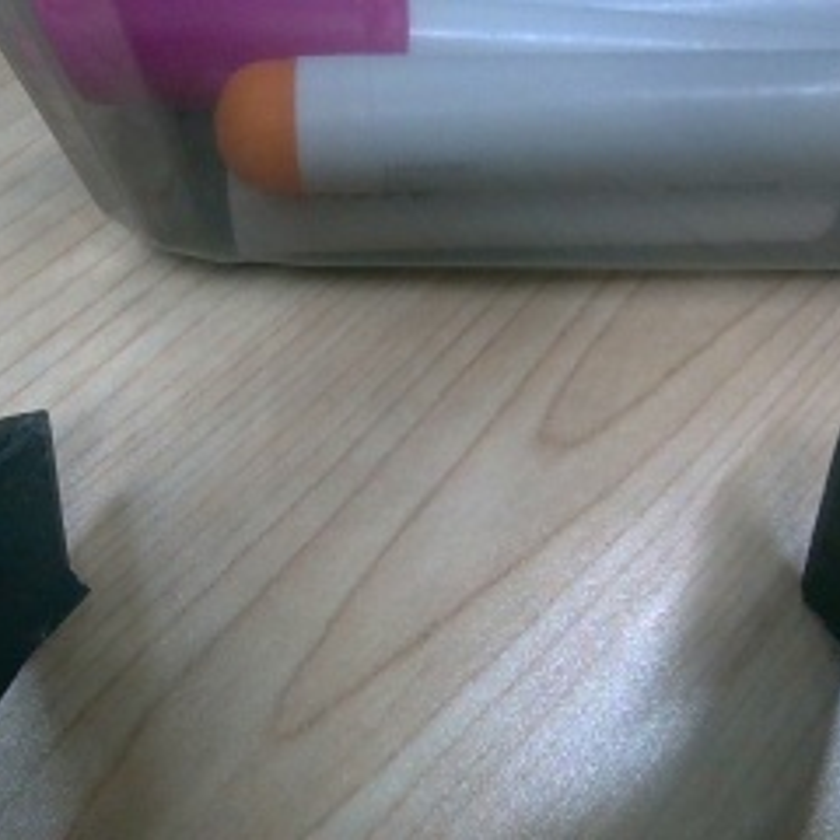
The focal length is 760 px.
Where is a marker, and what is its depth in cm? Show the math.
Pixel: (355, 124)
Endpoints: (661, 52), (662, 182)
Size in pixels = √((662 − 661)² + (182 − 52)²) = 130 px
Physical size ≈ 1.5 cm
Distance from the camera = focal length × physical size / size in pixels = 760 × 1.5 / 130 = 8.8 cm
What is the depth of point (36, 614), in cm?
7.8
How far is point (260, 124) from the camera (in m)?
0.09
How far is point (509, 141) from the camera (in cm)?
8.9
